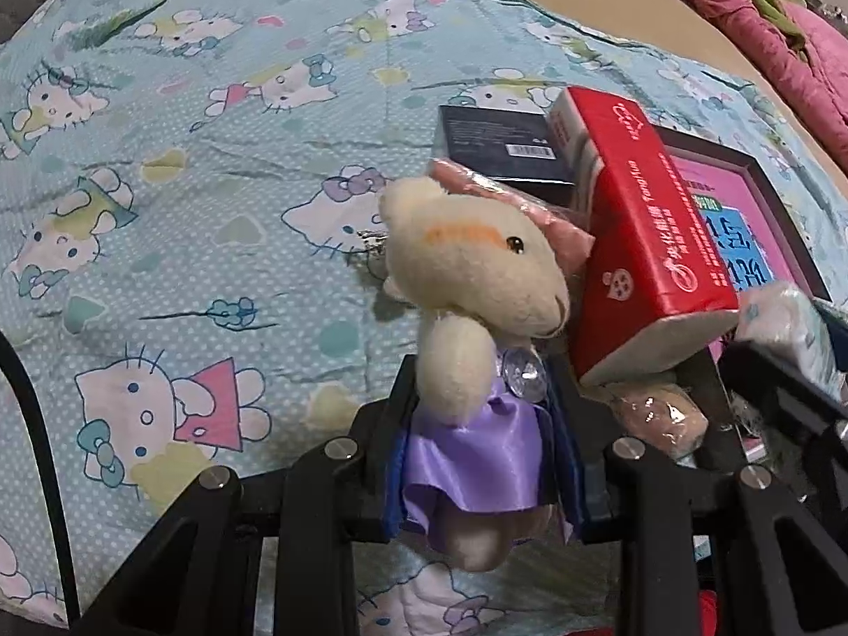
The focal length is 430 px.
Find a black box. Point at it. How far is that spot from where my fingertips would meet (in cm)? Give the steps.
Where the fingertips would meet: at (486, 368), depth ≈ 13.1 cm
Black box: at (500, 145), depth ≈ 25.4 cm
Ahead = object depth - fingertip depth = 25.4 - 13.1 = 12.3 cm
Right of the fingertips ≈ 0.8 cm
Down from the fingertips ≈ -10.2 cm
Straight-line distance = √(ahead² + right² + down²) = √(12.3² + 0.8² + (-10.2)²) = 16.0 cm
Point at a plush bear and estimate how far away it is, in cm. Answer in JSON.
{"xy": [485, 280], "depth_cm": 9.7}
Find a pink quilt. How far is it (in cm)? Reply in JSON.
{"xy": [838, 97], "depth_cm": 70.1}
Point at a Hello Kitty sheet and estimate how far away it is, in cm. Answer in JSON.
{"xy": [163, 173], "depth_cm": 23.3}
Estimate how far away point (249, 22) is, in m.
0.353
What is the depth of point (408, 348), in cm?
23.0
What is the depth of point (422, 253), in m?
0.100
